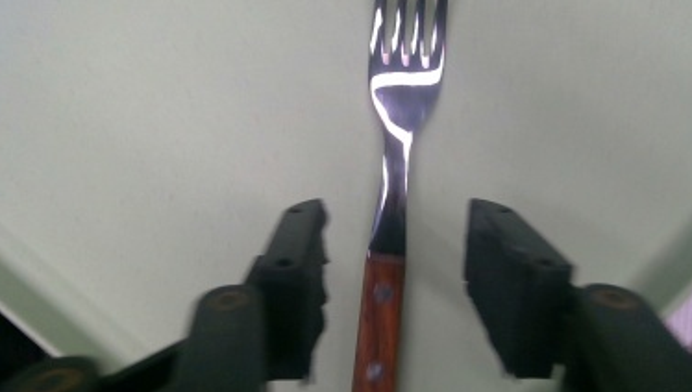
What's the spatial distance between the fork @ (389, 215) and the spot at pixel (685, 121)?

~0.10 metres

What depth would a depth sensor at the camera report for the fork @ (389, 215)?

~0.14 metres

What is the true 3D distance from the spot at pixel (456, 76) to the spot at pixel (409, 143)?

~0.03 metres

